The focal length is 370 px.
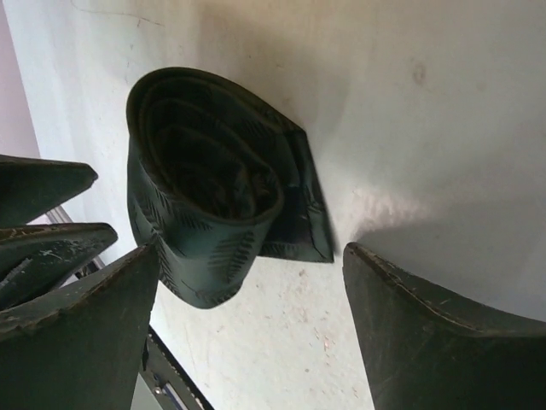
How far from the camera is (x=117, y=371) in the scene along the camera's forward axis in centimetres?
10.1

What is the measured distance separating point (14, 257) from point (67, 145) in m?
0.308

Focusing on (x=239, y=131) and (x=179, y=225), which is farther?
(x=239, y=131)

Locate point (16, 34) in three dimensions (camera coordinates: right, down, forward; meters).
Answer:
(-0.319, -0.212, 0.433)

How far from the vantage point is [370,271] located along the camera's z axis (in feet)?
0.378

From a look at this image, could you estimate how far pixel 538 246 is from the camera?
104mm

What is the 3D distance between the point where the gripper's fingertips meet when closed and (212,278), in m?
0.020

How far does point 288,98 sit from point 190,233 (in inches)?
2.65

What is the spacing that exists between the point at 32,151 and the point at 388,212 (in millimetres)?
671

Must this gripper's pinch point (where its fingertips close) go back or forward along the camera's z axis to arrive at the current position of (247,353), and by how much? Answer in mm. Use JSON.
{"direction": "forward", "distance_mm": 99}

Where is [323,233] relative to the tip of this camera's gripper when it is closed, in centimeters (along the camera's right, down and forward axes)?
(3.1, -0.6, 0.9)

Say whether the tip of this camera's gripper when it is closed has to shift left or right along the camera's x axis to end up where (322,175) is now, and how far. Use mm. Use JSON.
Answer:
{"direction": "right", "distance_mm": 29}

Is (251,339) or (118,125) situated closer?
(251,339)

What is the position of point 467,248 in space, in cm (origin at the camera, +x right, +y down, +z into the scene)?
(6.0, 1.3, 11.8)

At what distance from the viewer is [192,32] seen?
7.20 inches

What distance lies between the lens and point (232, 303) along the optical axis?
24.2cm

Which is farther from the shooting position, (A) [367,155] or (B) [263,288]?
(B) [263,288]

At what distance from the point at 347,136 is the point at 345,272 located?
0.174 feet

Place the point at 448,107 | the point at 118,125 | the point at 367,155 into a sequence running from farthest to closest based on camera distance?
the point at 118,125
the point at 367,155
the point at 448,107

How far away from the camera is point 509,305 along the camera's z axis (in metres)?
0.114

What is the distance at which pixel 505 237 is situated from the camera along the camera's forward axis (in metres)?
0.109

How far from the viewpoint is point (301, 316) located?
0.626 ft

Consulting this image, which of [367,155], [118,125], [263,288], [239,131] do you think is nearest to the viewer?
[367,155]

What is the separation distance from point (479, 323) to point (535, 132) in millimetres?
56

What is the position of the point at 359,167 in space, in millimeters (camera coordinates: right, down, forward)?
(31, -14, 137)

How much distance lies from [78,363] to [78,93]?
1.066ft

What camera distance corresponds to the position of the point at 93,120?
32.6 cm
